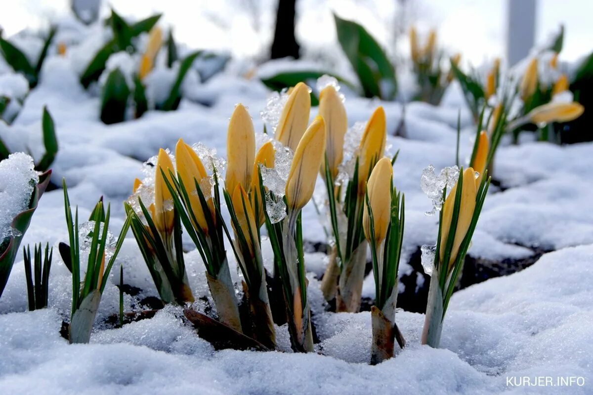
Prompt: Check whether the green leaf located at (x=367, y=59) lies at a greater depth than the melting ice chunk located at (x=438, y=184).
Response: yes

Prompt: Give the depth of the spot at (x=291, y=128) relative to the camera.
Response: approximately 0.270 meters

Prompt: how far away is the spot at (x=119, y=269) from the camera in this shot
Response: approximately 0.298 meters

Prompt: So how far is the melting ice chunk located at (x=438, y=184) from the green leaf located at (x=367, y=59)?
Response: approximately 0.413 meters

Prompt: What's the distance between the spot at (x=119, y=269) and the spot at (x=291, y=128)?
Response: approximately 0.078 meters

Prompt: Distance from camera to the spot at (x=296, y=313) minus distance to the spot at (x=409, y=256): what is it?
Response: approximately -0.100 meters

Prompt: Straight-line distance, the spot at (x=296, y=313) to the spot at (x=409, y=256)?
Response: approximately 0.110 meters

